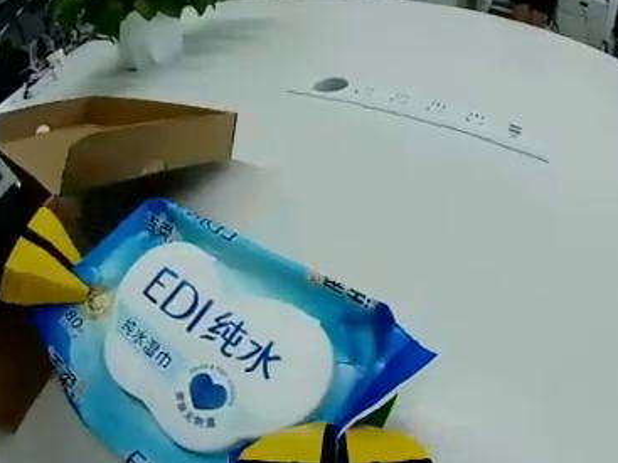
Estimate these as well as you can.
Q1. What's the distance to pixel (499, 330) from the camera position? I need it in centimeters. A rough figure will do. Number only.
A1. 17

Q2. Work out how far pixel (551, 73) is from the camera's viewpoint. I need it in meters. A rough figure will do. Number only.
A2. 0.41

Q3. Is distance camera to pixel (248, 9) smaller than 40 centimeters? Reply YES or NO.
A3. NO.

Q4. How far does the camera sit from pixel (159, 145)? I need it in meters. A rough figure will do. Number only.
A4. 0.22

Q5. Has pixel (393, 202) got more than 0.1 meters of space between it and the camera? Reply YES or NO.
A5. YES.

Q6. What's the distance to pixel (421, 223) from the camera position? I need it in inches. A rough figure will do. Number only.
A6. 9

